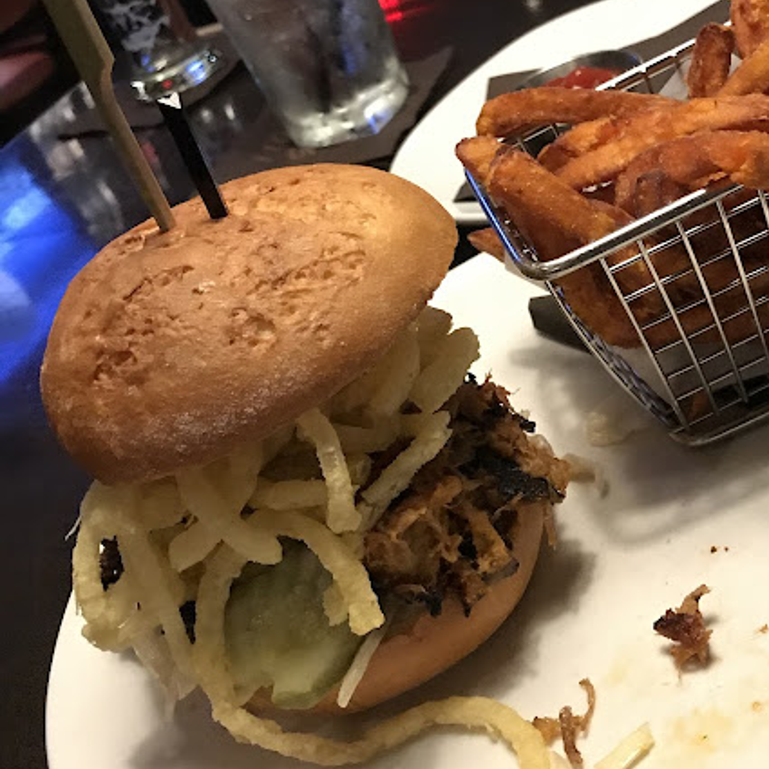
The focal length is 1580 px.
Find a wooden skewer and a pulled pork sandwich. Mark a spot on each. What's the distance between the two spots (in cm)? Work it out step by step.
Wooden skewer: pixel (91, 60), depth ≈ 36.5 cm
Pulled pork sandwich: pixel (297, 458), depth ≈ 38.2 cm
Offset across the image ≈ 10.5 cm
Depth offset = 38.2 − 36.5 = 1.7 cm
Distance = √(offset across the image² + depth offset²) = √(10.5² + 1.7²) = 10.6 cm
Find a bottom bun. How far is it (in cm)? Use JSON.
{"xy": [436, 630], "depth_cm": 37.4}
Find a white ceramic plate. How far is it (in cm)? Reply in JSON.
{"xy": [540, 55], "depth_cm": 62.1}
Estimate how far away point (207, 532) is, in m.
0.368
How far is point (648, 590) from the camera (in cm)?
38.2
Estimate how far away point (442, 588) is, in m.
0.375
